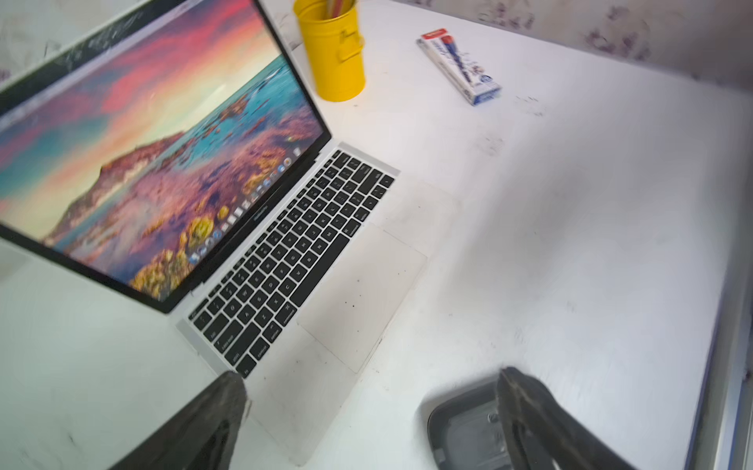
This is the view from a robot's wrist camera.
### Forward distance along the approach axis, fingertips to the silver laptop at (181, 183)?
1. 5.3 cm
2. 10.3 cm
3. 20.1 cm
3. 20.1 cm

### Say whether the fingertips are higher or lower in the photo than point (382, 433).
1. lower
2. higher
2. higher

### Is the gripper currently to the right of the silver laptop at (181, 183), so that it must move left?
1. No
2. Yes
2. Yes

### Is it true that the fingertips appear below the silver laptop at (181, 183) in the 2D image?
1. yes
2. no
1. yes

